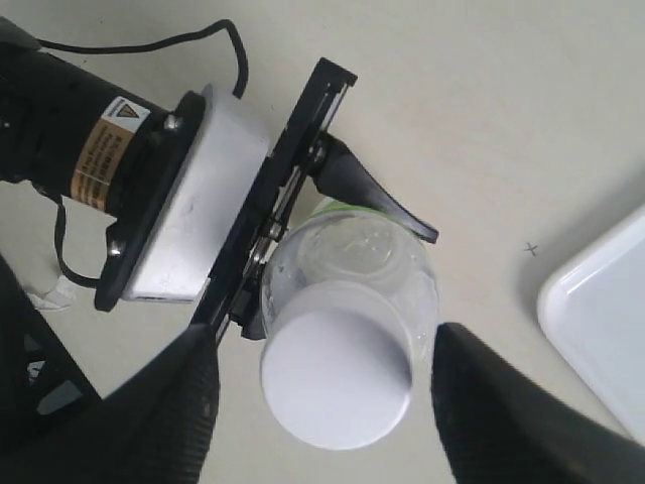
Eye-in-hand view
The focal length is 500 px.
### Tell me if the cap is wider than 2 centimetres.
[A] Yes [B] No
A

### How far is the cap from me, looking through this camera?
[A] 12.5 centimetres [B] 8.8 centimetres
A

